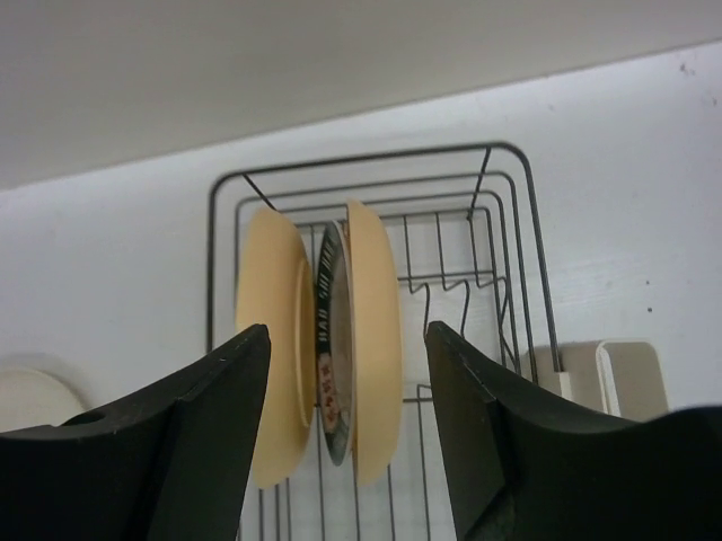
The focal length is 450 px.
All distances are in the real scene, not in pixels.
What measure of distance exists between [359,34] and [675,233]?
332 mm

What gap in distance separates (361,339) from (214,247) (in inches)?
11.39

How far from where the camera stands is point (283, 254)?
10.40 inches

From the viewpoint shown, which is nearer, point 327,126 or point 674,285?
point 674,285

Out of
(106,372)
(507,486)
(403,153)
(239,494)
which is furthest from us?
(106,372)

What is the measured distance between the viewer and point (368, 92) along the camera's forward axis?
1.435ft

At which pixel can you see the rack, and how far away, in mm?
(210, 271), 451 mm

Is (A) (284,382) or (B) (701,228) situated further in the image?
(B) (701,228)

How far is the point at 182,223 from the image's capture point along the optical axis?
46.6 centimetres

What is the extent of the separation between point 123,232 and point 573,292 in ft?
1.501

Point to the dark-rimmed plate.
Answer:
(332,338)

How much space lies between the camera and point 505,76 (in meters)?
0.440

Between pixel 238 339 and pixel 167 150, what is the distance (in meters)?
0.426

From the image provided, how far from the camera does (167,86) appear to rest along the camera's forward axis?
1.274 ft

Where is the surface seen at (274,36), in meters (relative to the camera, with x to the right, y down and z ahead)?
(-0.070, -0.188, 0.351)

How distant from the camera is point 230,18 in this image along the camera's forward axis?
328 millimetres

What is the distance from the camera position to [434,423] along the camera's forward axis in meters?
0.399

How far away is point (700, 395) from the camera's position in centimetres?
37.8

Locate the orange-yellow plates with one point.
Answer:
(275, 336)

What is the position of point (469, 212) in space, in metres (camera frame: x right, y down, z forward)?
(0.101, -0.058, 0.424)
